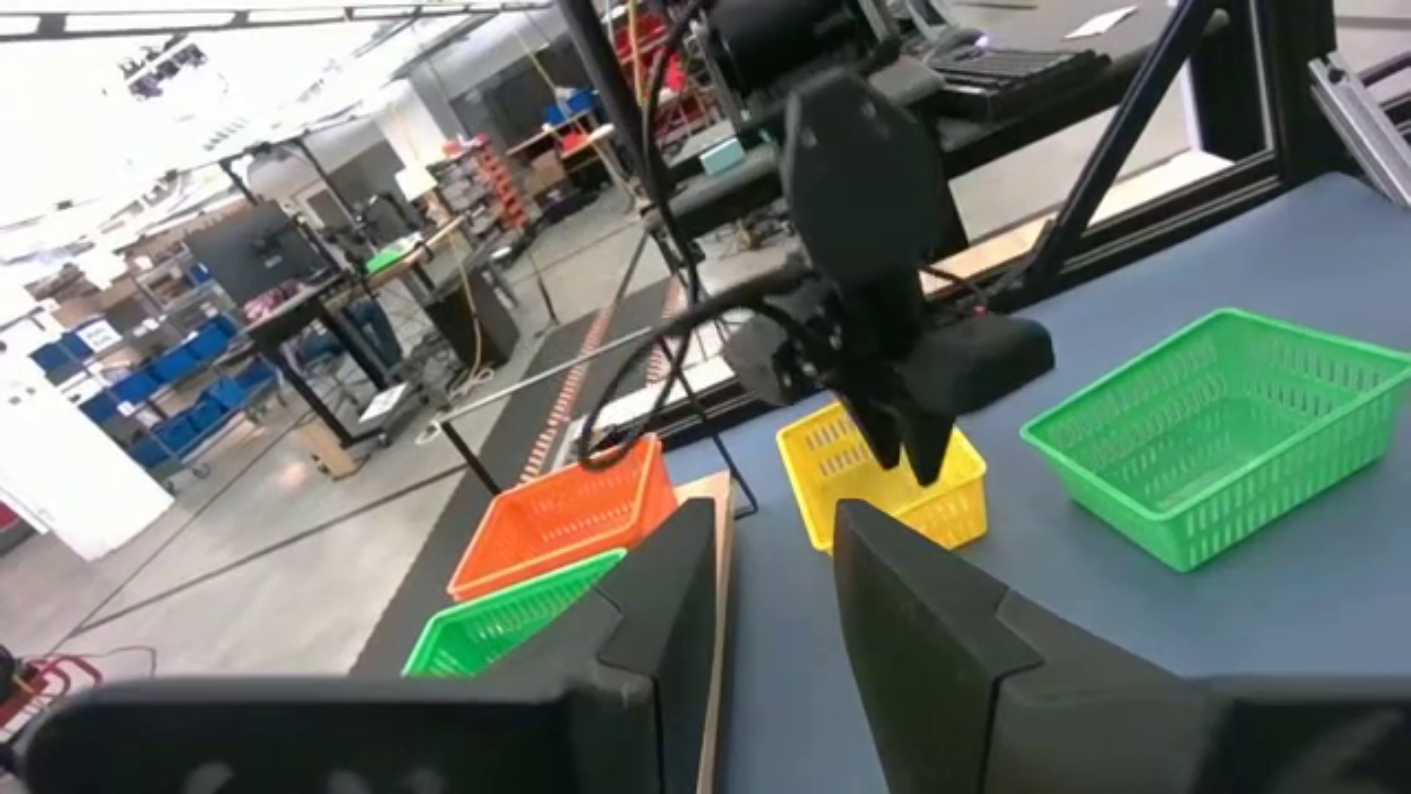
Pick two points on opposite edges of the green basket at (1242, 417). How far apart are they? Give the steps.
Real size ≈ 12.0 cm
Edges: (1179, 334), (1285, 510)
Size in pixels = √((1285 - 1179)² + (510 - 334)²) = 205 px
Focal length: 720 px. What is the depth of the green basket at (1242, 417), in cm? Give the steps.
Depth = focal length · real size / size in pixels = 720 · 12.0 / 205 = 42.1 cm
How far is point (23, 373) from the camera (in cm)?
392.3
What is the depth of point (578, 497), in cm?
57.5
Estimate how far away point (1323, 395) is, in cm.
38.6
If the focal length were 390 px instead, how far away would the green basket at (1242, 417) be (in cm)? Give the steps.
Depth = focal length · real size / size in pixels = 390 · 12.0 / 205 = 22.8 cm
